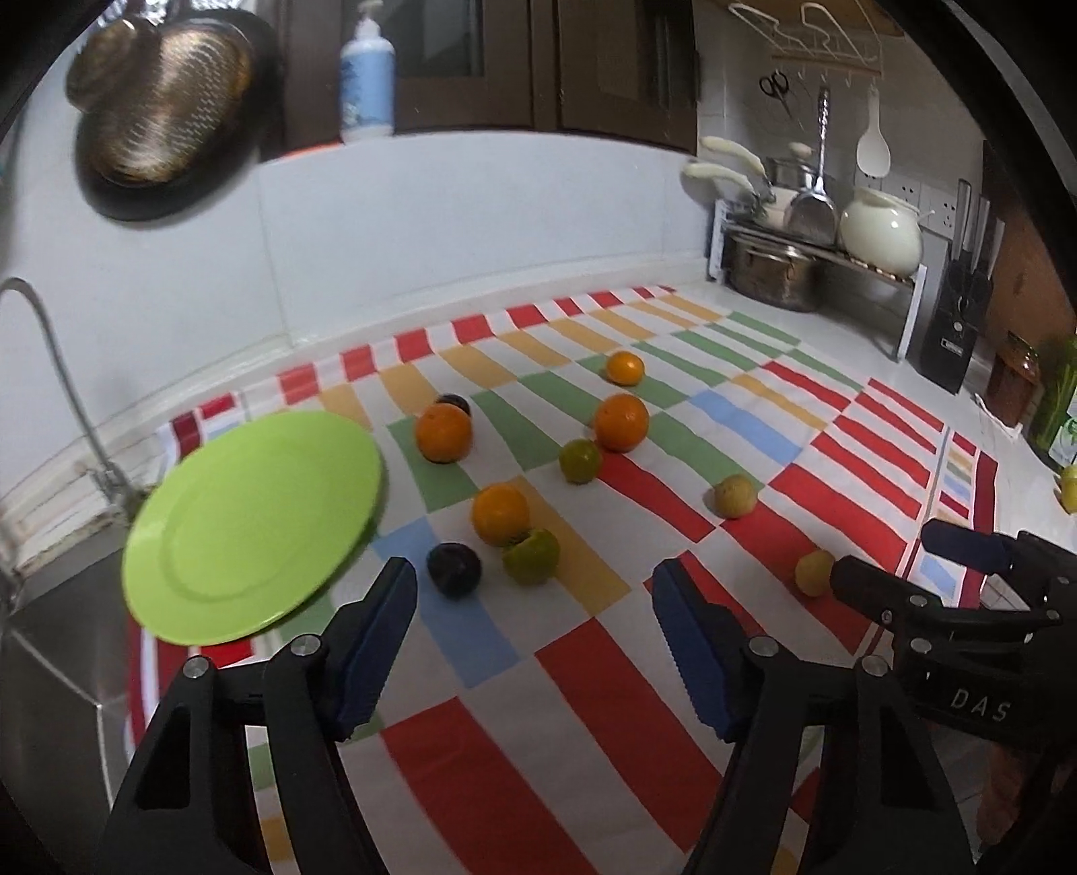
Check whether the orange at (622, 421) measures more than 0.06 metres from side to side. nope
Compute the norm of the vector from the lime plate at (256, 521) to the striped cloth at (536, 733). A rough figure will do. around 0.23 metres
